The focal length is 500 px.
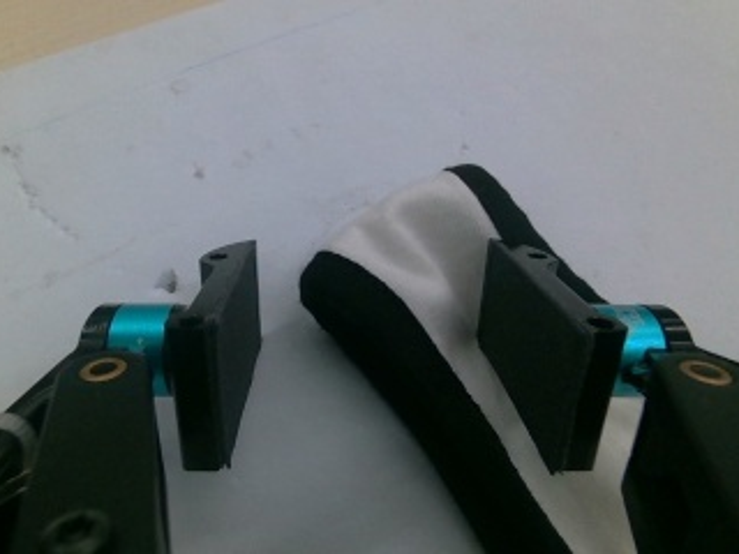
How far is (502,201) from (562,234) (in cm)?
3.3

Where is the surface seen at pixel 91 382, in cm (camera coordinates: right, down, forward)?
(-3.6, 1.4, 6.2)

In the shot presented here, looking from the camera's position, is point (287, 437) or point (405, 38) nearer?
point (287, 437)

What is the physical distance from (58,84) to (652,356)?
0.536 ft

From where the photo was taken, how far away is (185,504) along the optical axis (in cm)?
9.2

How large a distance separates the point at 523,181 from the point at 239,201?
74mm

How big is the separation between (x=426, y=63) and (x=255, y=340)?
0.338 ft

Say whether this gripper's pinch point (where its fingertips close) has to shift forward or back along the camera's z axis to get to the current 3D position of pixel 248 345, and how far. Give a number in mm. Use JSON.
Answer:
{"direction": "back", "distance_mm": 24}

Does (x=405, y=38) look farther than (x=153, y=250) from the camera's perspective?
Yes

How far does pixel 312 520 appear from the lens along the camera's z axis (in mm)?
92

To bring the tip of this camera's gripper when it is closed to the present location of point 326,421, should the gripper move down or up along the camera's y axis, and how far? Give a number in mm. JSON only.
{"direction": "down", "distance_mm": 27}

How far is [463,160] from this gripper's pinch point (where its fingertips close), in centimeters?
4.9

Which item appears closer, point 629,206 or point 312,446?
point 312,446

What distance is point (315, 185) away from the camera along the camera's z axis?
130 mm

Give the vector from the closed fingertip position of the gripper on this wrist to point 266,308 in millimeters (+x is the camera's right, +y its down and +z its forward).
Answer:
(-24, 5, 0)

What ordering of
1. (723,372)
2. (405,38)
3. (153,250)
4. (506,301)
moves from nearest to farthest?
(723,372), (506,301), (153,250), (405,38)

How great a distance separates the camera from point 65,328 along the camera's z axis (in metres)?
0.106

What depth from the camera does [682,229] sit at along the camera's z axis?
13.2 centimetres

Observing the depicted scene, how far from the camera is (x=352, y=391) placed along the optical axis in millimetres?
105

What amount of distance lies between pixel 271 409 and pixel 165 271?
1.66 inches

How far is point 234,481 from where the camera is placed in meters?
0.095

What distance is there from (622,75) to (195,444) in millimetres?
160

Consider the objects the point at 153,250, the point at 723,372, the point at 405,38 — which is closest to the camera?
the point at 723,372

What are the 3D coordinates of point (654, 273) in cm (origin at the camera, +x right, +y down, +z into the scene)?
(6.8, -0.1, 12.5)

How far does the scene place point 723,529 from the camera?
49 mm

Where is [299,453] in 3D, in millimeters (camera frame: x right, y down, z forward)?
(-14, 35, 98)

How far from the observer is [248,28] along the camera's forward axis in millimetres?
158
